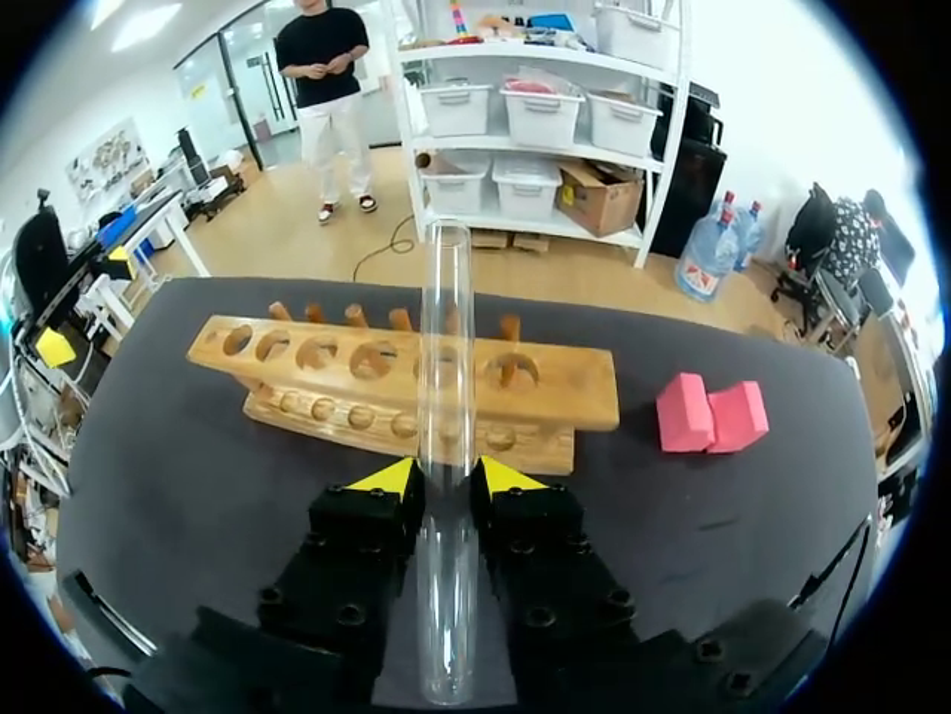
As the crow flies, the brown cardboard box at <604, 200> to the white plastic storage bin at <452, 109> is 72.6 cm.
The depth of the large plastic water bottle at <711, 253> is 103.5 cm.
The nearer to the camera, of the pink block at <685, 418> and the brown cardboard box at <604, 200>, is the pink block.
